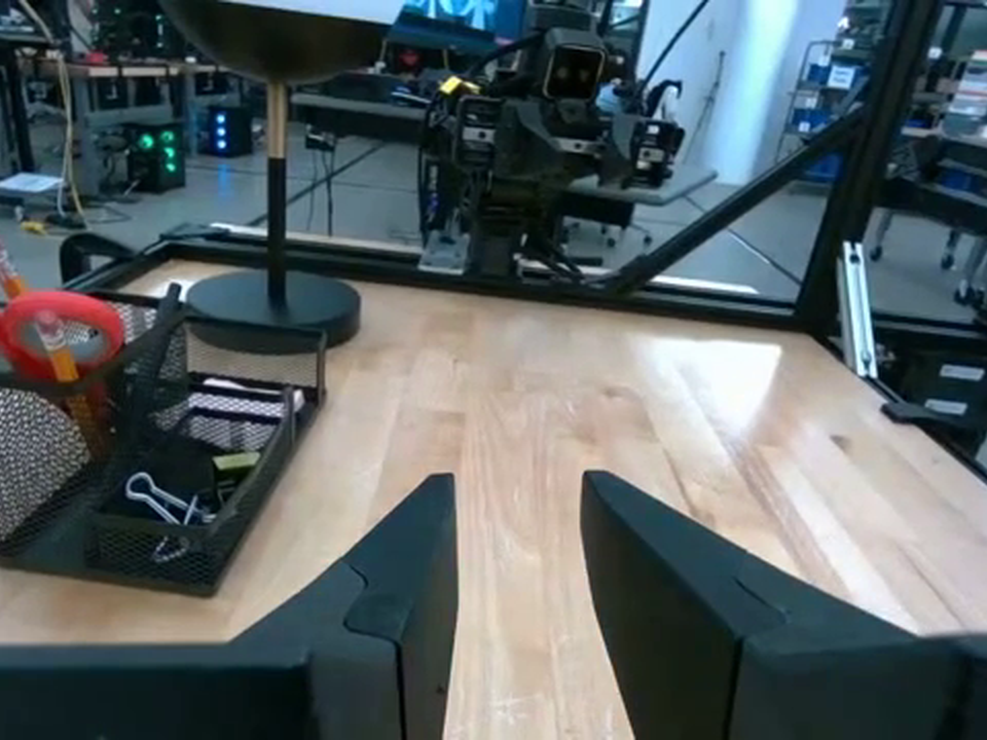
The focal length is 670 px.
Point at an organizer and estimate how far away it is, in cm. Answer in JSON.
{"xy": [194, 401], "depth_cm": 37.2}
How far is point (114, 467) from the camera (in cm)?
31.0
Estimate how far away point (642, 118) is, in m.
0.544
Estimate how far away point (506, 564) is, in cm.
34.3
